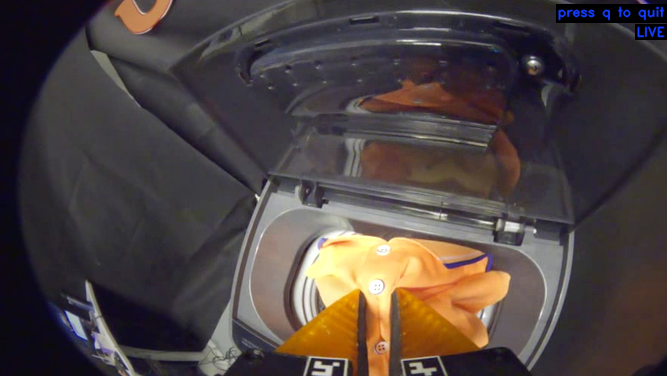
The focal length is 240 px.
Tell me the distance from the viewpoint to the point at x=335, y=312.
109 millimeters
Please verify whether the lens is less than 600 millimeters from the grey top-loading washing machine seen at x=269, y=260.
Yes
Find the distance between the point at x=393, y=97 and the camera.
118 millimeters
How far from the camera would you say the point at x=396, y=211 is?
231 millimeters
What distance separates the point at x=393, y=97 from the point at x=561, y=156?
112 millimeters
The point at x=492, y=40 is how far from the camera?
64 millimeters
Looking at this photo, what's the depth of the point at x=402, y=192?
207 millimeters
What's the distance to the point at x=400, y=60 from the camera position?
95 millimeters
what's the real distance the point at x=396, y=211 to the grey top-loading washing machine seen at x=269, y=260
171 millimeters
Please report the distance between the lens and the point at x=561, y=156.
97 millimeters
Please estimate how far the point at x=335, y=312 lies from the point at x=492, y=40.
162 millimeters
